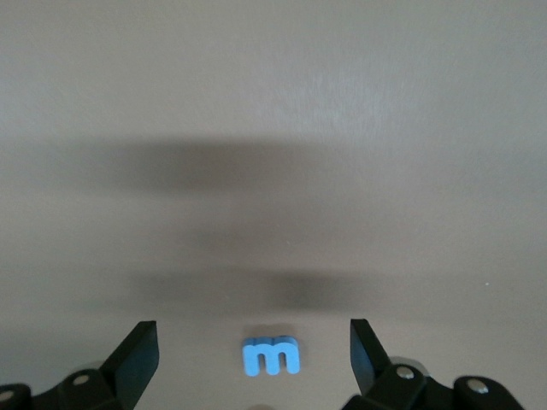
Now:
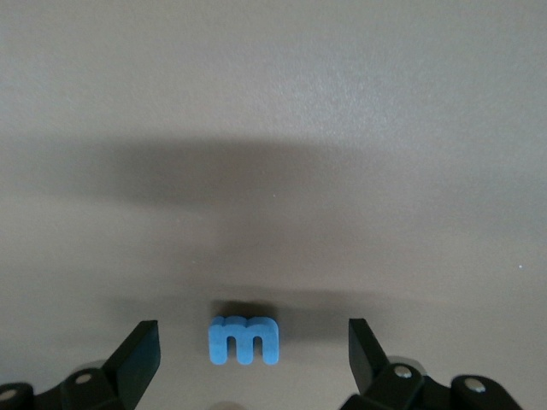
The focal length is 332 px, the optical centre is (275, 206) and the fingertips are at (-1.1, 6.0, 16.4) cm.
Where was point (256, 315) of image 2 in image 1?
[280, 335]
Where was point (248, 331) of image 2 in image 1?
[274, 348]
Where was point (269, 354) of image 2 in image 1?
[292, 366]
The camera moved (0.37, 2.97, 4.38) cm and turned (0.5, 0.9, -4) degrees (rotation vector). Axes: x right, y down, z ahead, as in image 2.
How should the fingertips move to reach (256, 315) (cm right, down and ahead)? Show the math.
Match in image 1: (280, 335)
Lens distortion: small
Without the rotation = (280, 335) rotated by (-0.5, -0.9, 4) degrees = (266, 338)
Parallax in y = 338 - 315 = 23 px
Pixels from centre = 338 - 206 = 132 px
Depth = (focal length · move down - pixels from centre · move ahead) / parallax = (332 · 2.97 - 132 · 4.38) / 23 = (986.04 - 578.16) / 23 = 407.88 / 23 = 17.7 cm
Right of the camera = (x - centre x) · depth / focal length = (256 - 275) · 17.7 / 332 = -1.0 cm
Down from the camera = (y - centre y) · depth / focal length = (315 - 206) · 17.7 / 332 = 5.8 cm
From the fingertips = (right, down, depth) - fingertips = (-1.0, 5.8, 17.7) - (-1.1, 6.0, 16.4) = (0.1, -0.2, 1.3) cm
Would closing now pinch that exact spot? maybe
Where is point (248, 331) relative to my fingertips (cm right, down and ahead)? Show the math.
Match in image 1: (274, 348)
Lens distortion: small
Without the rotation = (274, 348) rotated by (-0.5, -0.9, 4) degrees = (259, 351)
Parallax in y = 351 - 331 = 20 px
Pixels from centre = 351 - 206 = 145 px
Depth = (focal length · move down - pixels from centre · move ahead) / parallax = (332 · 2.97 - 145 · 4.38) / 20 = (986.04 - 635.1) / 20 = 350.94 / 20 = 17.5 cm
Right of the camera = (x - centre x) · depth / focal length = (248 - 275) · 17.5 / 332 = -1.4 cm
Down from the camera = (y - centre y) · depth / focal length = (331 - 206) · 17.5 / 332 = 6.6 cm
From the fingertips = (right, down, depth) - fingertips = (-1.4, 6.6, 17.5) - (-1.1, 6.0, 16.4) = (-0.3, 0.6, 1.1) cm
Would closing now pinch that exact spot? maybe
